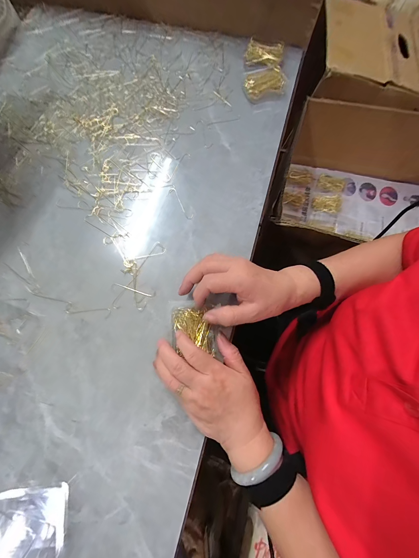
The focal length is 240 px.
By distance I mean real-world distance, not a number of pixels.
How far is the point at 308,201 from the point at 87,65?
1.955ft

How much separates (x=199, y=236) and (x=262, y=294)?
5.72 inches

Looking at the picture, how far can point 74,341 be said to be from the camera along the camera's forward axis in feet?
1.072

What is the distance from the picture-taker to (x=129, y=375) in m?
0.311

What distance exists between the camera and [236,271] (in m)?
0.281

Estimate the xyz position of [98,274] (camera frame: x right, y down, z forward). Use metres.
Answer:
(-0.161, -0.006, 0.353)

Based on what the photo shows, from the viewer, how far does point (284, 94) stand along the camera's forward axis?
451 millimetres

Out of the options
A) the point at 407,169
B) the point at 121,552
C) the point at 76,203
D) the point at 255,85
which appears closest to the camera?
the point at 121,552

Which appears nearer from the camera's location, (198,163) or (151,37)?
(198,163)

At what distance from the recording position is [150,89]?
464 mm

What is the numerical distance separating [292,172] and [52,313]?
0.683 meters

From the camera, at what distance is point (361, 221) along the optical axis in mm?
681

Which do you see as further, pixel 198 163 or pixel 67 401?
pixel 198 163

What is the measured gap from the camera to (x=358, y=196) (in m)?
0.692

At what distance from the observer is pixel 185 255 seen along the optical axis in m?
0.360

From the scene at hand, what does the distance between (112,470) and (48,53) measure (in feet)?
2.476

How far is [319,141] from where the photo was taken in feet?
2.093

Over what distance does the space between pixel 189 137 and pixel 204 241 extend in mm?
202

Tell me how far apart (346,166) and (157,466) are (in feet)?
2.654

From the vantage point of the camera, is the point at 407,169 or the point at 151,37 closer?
the point at 151,37

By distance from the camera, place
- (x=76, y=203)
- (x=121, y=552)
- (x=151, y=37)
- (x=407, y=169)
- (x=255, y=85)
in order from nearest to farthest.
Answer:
(x=121, y=552), (x=76, y=203), (x=255, y=85), (x=151, y=37), (x=407, y=169)

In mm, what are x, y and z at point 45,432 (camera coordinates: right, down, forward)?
(-198, 186, 295)

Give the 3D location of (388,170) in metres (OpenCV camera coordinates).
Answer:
(0.493, -0.298, 0.671)
